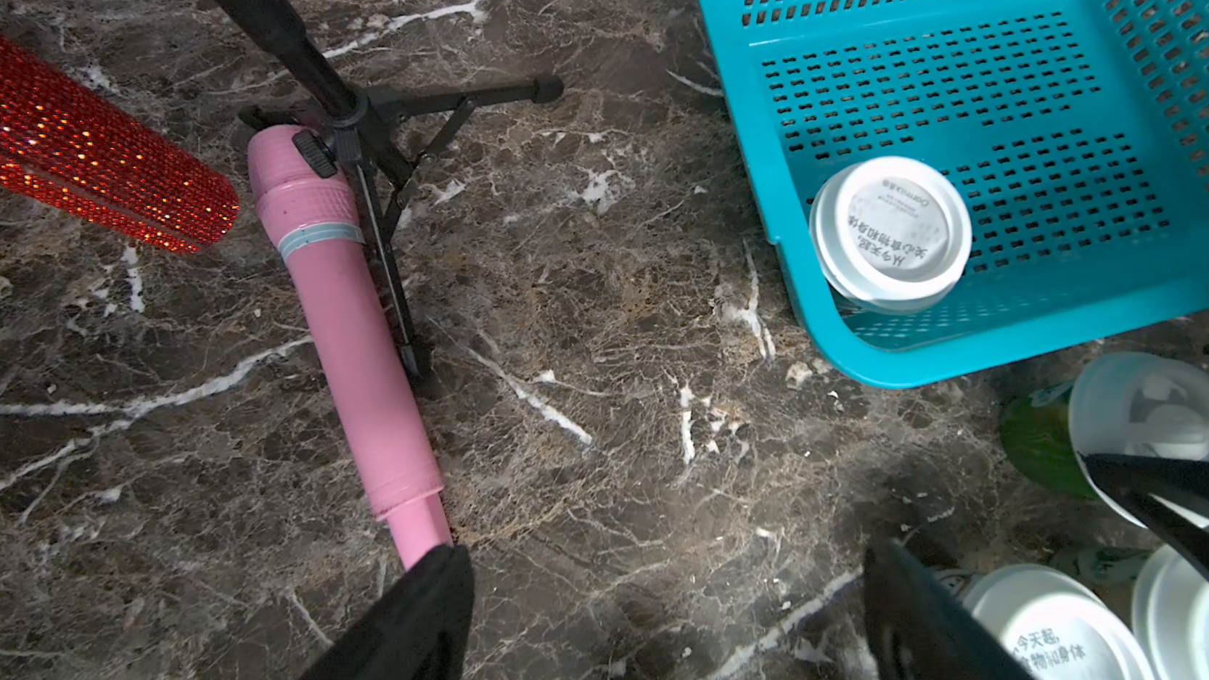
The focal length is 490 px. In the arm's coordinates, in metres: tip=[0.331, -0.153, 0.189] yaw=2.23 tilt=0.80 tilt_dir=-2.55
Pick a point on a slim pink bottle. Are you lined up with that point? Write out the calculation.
Slim pink bottle: at (346, 318)
Spot straight below the gripper: (645, 502)
Gap right in the image ≈ -0.151 m
Gap up in the image ≈ 0.081 m
Image right, in the arm's axes = (cos(yaw), sin(yaw)) = (cos(2.23), sin(2.23)) = (-0.612, 0.790)
Image up, in the arm's axes = (-sin(yaw), cos(yaw)) = (-0.790, -0.612)
Move = gap right × image right + gap up × image up = -0.151 × (-0.612, 0.790) + 0.081 × (-0.790, -0.612) = (0.028, -0.169) m
Goal = tip + move = (0.331, -0.153) + (0.028, -0.169) = (0.359, -0.322) m
Length of the move = √(0.028² + (-0.169)²) = 0.171 m
Lined up (within 0.02 m)? 0.171 ≥ 0.02, so no
